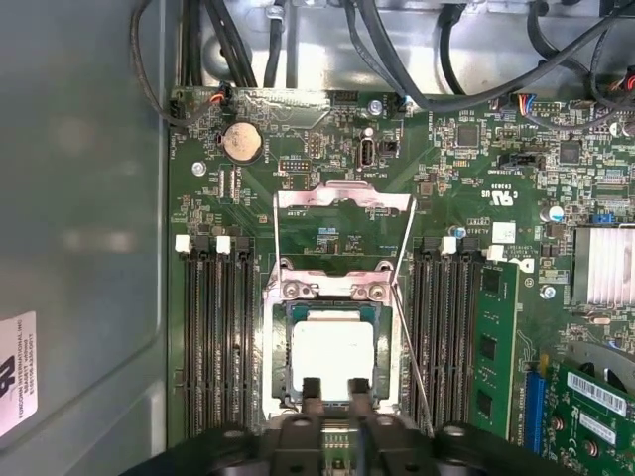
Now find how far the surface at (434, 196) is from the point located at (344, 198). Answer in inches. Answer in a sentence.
The 3D distance between the point located at (344, 198) and the surface at (434, 196) comes to 2.0 in.

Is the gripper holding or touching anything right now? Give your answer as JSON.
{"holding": null, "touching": "unclear", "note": "The gripper's dark tips are near the lower edge of the processor, but nothing is clearly held"}

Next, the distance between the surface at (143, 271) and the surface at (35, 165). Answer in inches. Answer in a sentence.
Between the surface at (143, 271) and the surface at (35, 165), the distance is 3.4 in.

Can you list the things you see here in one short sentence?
A green motherboard with a processor in its socket, memory slots, a memory stick, a coin battery, a finned heatsink, black cables and a dark gripper, all in a metal case.

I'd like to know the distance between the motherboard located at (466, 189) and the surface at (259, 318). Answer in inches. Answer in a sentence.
In the real scene, the motherboard located at (466, 189) and the surface at (259, 318) are separated by 5.3 in, point to point.

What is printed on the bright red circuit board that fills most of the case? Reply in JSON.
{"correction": "The circuit board is green, not red", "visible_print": "small white markings, including a UL-style logo"}

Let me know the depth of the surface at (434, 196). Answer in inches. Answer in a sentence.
The surface at (434, 196) lies at roughly 8.5 in from the camera.

